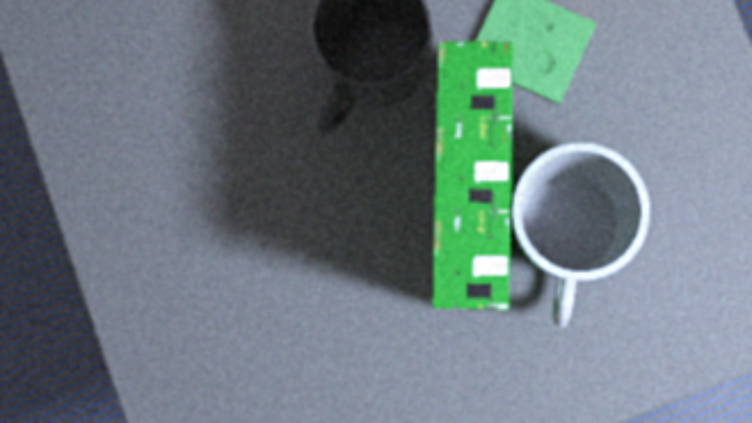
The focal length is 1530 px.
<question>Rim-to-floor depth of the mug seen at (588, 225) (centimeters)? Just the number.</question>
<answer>12</answer>
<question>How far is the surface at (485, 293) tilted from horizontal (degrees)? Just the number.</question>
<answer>0</answer>
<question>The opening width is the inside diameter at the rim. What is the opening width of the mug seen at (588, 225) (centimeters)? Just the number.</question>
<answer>8</answer>
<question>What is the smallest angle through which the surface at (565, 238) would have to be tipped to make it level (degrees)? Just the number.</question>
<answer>0</answer>
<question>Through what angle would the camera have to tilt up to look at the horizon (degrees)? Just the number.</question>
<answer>85</answer>
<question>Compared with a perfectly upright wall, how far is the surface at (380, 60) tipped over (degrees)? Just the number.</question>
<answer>90</answer>
